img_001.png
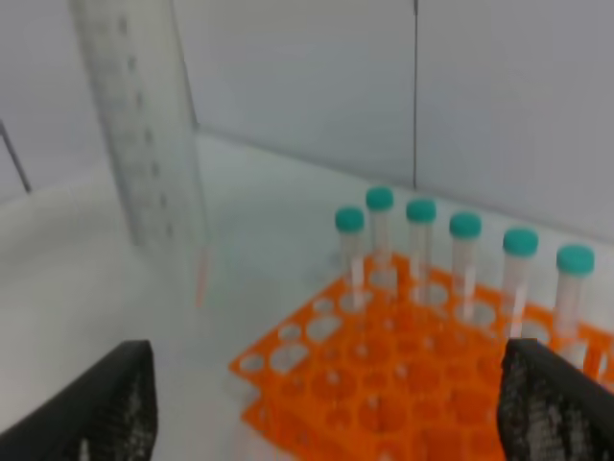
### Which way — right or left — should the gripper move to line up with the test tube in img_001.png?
right

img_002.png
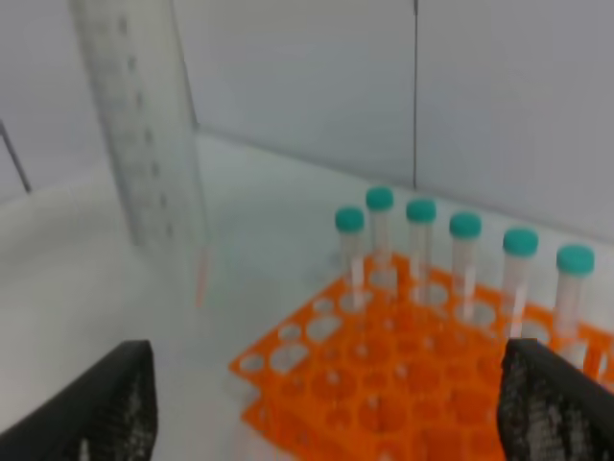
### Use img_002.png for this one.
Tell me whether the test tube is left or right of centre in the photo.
right

